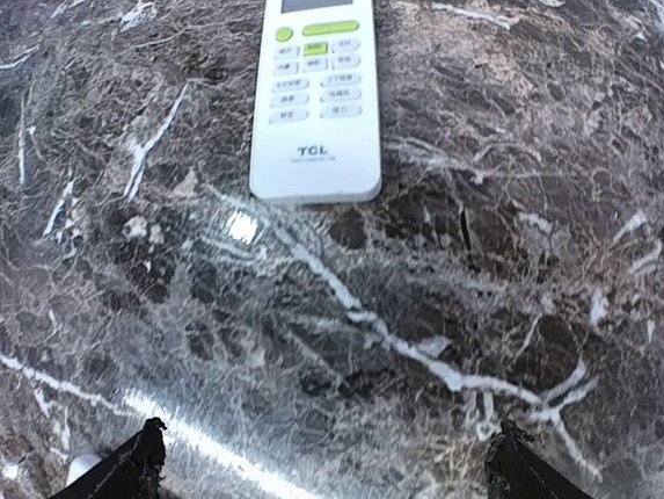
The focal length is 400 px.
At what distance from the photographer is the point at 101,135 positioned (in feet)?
0.675

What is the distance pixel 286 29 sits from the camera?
17.2cm

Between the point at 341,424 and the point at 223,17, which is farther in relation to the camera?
the point at 223,17

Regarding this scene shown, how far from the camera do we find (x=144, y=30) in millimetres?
214

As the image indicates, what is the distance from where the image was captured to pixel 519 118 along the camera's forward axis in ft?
0.528

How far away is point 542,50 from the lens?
0.536 feet

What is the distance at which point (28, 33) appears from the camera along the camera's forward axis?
254 mm

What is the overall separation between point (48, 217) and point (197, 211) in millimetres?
116

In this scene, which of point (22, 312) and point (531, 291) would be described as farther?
point (22, 312)

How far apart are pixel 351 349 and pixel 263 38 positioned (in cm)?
15.1

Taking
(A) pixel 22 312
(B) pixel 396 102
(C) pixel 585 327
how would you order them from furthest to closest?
1. (A) pixel 22 312
2. (B) pixel 396 102
3. (C) pixel 585 327

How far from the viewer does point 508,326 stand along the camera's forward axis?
14.9cm

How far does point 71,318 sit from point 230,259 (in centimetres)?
10.9

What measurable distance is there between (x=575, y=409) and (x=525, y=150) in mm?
114

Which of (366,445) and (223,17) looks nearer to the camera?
(366,445)

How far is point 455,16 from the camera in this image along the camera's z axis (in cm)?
17.5

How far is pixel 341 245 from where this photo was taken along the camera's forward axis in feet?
0.549

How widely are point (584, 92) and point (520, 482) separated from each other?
17.3 cm

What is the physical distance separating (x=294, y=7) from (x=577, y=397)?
0.224 metres

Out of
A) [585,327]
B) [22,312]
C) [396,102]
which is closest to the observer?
[585,327]

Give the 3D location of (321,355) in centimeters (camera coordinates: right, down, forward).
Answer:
(-0.4, 4.4, 16.2)

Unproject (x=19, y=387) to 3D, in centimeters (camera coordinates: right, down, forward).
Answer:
(-20.5, 8.9, 19.3)

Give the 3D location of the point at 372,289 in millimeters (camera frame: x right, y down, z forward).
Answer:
(17, 16, 162)
